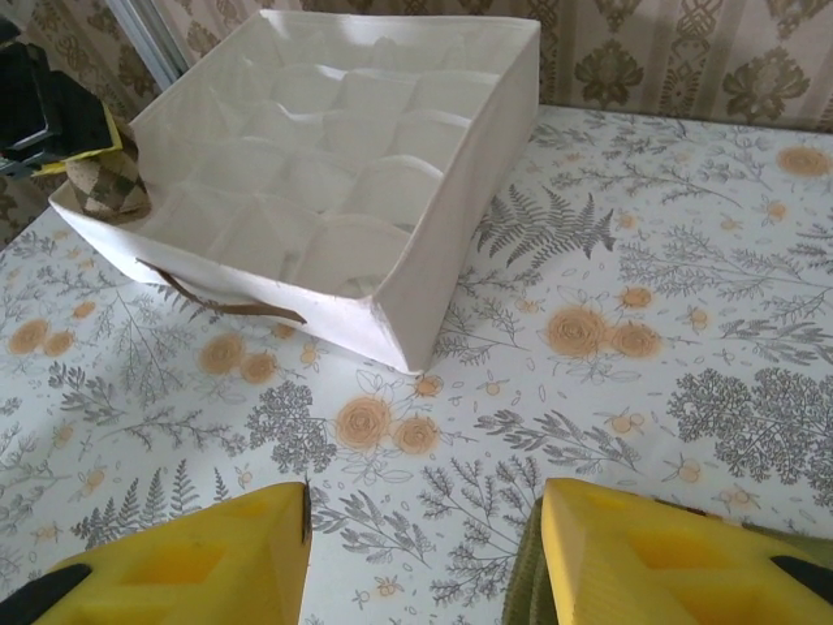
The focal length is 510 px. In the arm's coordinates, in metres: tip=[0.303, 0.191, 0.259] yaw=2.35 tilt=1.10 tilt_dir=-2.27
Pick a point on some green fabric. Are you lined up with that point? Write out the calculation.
Green fabric: pixel (527, 593)
Where the gripper would land if lowered vertically: below the image
Offset right in the image ≈ 0.016 m
Offset up in the image ≈ 0.018 m
Image right, in the arm's axes = (cos(yaw), sin(yaw)) = (cos(2.35), sin(2.35)) = (-0.703, 0.711)
Image up, in the arm's axes = (-sin(yaw), cos(yaw)) = (-0.711, -0.703)
Move = offset right * image right + offset up * image up = 0.016 * (-0.703, 0.711) + 0.018 * (-0.711, -0.703) = (-0.024, -0.001) m
New position = tip + move = (0.303, 0.191) + (-0.024, -0.001) = (0.279, 0.190) m
Length of the move = sqrt((-0.024)^2 + (-0.001)^2) = 0.024 m
Lined up (within 0.02 m)? 0.024 >= 0.02, so no
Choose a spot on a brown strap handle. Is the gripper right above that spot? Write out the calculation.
Brown strap handle: pixel (215, 304)
Where the gripper would land if lowered vertically: below the image
Offset right in the image ≈ -0.204 m
Offset up in the image ≈ 0.231 m
Image right, in the arm's axes = (cos(yaw), sin(yaw)) = (cos(2.35), sin(2.35)) = (-0.703, 0.711)
Image up, in the arm's axes = (-sin(yaw), cos(yaw)) = (-0.711, -0.703)
Move = offset right * image right + offset up * image up = -0.204 * (-0.703, 0.711) + 0.231 * (-0.711, -0.703) = (-0.021, -0.307) m
New position = tip + move = (0.303, 0.191) + (-0.021, -0.307) = (0.282, -0.116) m
Length of the move = sqrt((-0.021)^2 + (-0.307)^2) = 0.308 m
Lined up (within 0.02 m)? 0.308 >= 0.02, so no
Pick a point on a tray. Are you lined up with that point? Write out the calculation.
Tray: pixel (449, 261)
Where the gripper would land if lowered vertically: below the image
Offset right in the image ≈ -0.010 m
Offset up in the image ≈ 0.236 m
Image right, in the arm's axes = (cos(yaw), sin(yaw)) = (cos(2.35), sin(2.35)) = (-0.703, 0.711)
Image up, in the arm's axes = (-sin(yaw), cos(yaw)) = (-0.711, -0.703)
Move = offset right * image right + offset up * image up = -0.010 * (-0.703, 0.711) + 0.236 * (-0.711, -0.703) = (-0.161, -0.173) m
New position = tip + move = (0.303, 0.191) + (-0.161, -0.173) = (0.142, 0.018) m
Length of the move = sqrt((-0.161)^2 + (-0.173)^2) = 0.236 m
Lined up (within 0.02 m)? 0.236 >= 0.02, so no
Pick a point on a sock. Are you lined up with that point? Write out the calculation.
Sock: pixel (108, 186)
Where the gripper would land if lowered vertically: below the image
Offset right in the image ≈ -0.268 m
Offset up in the image ≈ 0.297 m
Image right, in the arm's axes = (cos(yaw), sin(yaw)) = (cos(2.35), sin(2.35)) = (-0.703, 0.711)
Image up, in the arm's axes = (-sin(yaw), cos(yaw)) = (-0.711, -0.703)
Move = offset right * image right + offset up * image up = -0.268 * (-0.703, 0.711) + 0.297 * (-0.711, -0.703) = (-0.023, -0.399) m
New position = tip + move = (0.303, 0.191) + (-0.023, -0.399) = (0.280, -0.208) m
Length of the move = sqrt((-0.023)^2 + (-0.399)^2) = 0.400 m
Lined up (within 0.02 m)? 0.400 >= 0.02, so no
